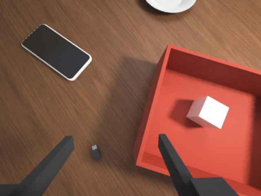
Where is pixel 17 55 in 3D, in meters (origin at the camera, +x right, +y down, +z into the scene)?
(-0.248, -0.094, 0.245)

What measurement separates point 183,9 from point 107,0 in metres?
0.189

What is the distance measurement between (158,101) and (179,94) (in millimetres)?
50

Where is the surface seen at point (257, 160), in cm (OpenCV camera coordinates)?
(24.8, 12.2, 21.8)

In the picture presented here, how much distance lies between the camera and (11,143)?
0.210 meters

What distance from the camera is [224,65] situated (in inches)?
7.35

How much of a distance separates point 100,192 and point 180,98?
0.777ft

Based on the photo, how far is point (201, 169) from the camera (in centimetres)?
21.1

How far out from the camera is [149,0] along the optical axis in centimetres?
27.1

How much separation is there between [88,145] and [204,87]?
0.885 feet

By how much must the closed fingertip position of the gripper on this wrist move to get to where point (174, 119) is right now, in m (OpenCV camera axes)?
(0.103, 0.004, 0.125)

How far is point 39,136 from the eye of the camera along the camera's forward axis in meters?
0.214

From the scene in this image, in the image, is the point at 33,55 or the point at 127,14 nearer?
the point at 33,55

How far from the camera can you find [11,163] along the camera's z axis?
20.3 centimetres

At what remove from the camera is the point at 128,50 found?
258 mm

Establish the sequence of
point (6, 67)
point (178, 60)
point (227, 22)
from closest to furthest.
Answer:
point (178, 60) → point (6, 67) → point (227, 22)

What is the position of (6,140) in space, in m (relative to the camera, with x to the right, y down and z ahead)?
(-0.233, 0.081, 0.210)

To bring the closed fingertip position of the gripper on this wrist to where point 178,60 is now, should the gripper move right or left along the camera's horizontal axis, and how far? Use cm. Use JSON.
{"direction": "right", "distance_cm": 10.4}

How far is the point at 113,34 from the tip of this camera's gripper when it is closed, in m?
0.251

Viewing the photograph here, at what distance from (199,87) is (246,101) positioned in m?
0.104

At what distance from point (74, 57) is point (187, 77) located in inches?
9.87

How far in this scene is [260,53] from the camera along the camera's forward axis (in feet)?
0.888

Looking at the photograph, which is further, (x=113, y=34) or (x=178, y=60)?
(x=113, y=34)

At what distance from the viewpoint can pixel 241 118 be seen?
23.4 cm

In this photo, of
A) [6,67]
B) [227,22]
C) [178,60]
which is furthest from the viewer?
[227,22]
